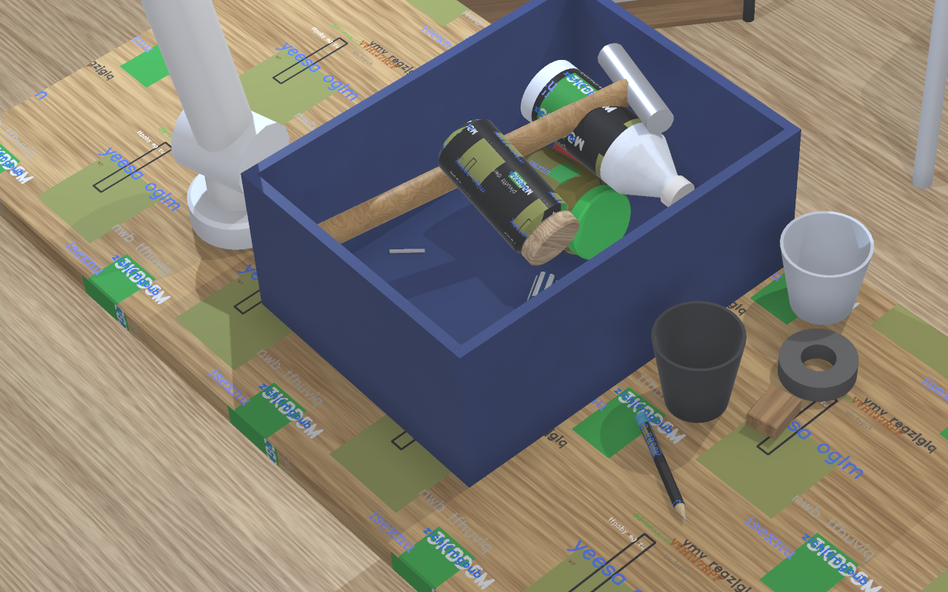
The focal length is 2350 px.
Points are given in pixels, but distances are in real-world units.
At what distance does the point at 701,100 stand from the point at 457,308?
29.7 cm

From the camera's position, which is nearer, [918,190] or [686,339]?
[686,339]

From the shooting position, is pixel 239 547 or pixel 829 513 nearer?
pixel 829 513

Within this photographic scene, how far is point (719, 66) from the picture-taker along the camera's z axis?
3515 mm

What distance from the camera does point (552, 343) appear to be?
2.010 metres

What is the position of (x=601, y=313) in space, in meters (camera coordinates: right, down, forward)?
(0.111, 0.015, 2.038)

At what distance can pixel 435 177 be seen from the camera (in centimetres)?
212.8

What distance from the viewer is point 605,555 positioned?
1993 millimetres

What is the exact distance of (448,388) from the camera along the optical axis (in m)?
1.975

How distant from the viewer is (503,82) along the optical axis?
2257 mm

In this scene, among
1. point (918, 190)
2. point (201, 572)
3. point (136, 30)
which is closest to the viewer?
point (201, 572)

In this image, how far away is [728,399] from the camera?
208.6 cm

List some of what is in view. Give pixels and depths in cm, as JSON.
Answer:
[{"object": "pencil", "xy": [661, 463], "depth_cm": 204.6}]

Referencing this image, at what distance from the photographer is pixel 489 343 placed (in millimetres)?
1944

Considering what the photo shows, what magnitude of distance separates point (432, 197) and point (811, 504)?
0.438 metres

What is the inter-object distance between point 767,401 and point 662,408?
9.4 centimetres

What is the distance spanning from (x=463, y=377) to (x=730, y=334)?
0.886 feet

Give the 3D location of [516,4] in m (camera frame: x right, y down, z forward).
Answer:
(0.066, -0.450, 3.621)
